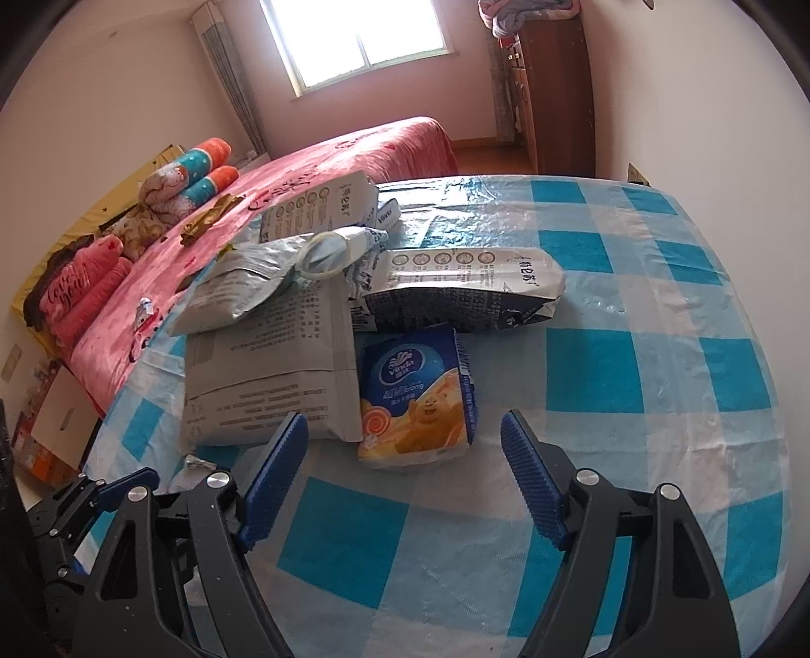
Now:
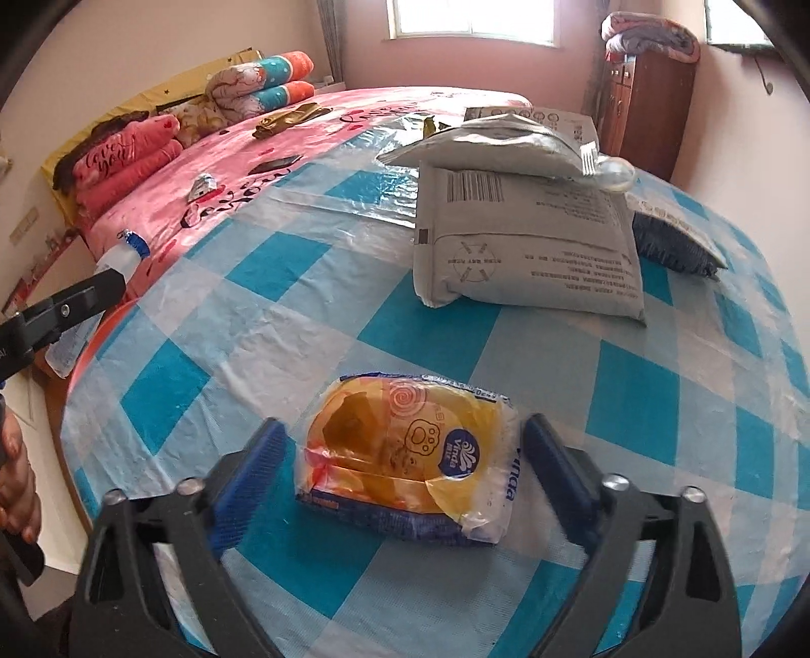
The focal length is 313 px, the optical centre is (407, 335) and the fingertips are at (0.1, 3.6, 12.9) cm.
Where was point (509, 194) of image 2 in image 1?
[217, 349]
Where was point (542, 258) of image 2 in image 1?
[227, 408]
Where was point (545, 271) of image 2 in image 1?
[229, 419]
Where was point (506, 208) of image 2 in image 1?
[211, 365]
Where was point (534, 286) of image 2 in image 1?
[227, 433]
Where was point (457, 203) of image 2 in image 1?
[192, 369]
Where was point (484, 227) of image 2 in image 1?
[199, 388]
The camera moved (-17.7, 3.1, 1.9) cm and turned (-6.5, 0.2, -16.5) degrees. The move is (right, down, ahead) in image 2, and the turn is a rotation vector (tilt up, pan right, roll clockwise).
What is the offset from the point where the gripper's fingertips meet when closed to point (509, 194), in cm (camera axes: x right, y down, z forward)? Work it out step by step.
In image 1: (217, 349)
Lens distortion: too large to triangulate
Estimated depth ≈ 15.4 cm
Right of the camera ≈ 5.6 cm
Down from the camera ≈ -7.8 cm
From the fingertips = (right, down, depth) - fingertips = (5.6, -7.8, 15.4) - (0.1, 3.6, 12.9) = (5.5, -11.4, 2.5) cm
Between the fingers? no
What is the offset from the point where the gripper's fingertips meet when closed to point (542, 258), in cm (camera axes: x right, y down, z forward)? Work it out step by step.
In image 1: (227, 408)
Lens distortion: too large to triangulate
Estimated depth ≈ 14.1 cm
Right of the camera ≈ 6.6 cm
Down from the camera ≈ -3.8 cm
From the fingertips = (right, down, depth) - fingertips = (6.6, -3.8, 14.1) - (0.1, 3.6, 12.9) = (6.5, -7.4, 1.2) cm
Between the fingers? no
